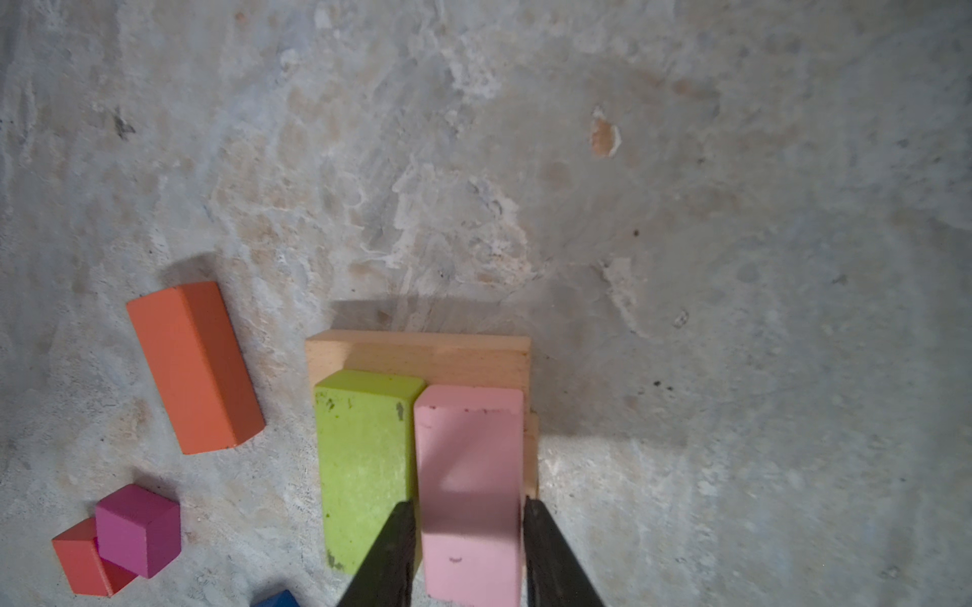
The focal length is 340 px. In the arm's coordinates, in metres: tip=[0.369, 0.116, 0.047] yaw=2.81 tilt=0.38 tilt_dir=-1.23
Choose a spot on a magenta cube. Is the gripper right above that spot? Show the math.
Magenta cube: pixel (136, 519)
Where the gripper would land: (467, 516)
Error right in the picture ~ -0.158 m
Error up in the picture ~ -0.041 m
Picture right, in the arm's axes = (cos(yaw), sin(yaw)) = (cos(2.81), sin(2.81)) = (-0.946, 0.326)
Picture up, in the arm's axes = (-sin(yaw), cos(yaw)) = (-0.326, -0.946)
Move = error right * picture right + error up * picture up = -0.158 * (-0.946, 0.326) + (-0.041) * (-0.326, -0.946) = (0.163, -0.013) m
Goal = tip + move = (0.369, 0.116) + (0.163, -0.013) = (0.532, 0.103) m
Length of the move = sqrt(0.163**2 + (-0.013)**2) = 0.164 m
Lined up (within 0.02 m)? 0.164 >= 0.02, so no
